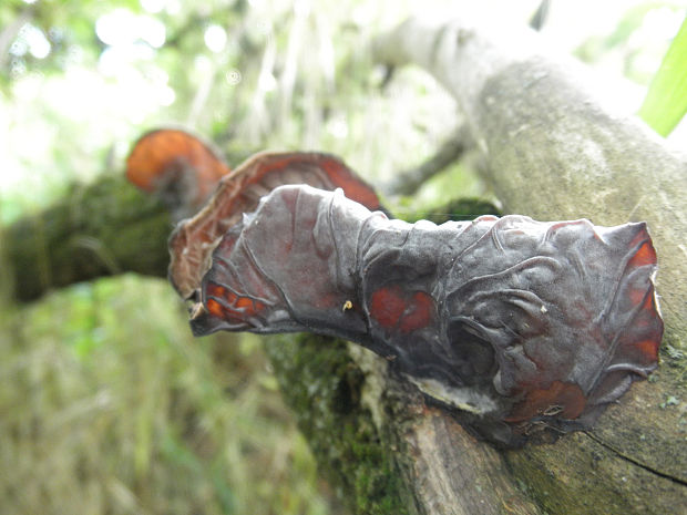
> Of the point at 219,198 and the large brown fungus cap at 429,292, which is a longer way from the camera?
point at 219,198
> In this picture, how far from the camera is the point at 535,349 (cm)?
9.3
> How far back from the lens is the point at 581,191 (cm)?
11.1
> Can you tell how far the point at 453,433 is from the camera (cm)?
10.7
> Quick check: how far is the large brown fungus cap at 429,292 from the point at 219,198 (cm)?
4.6
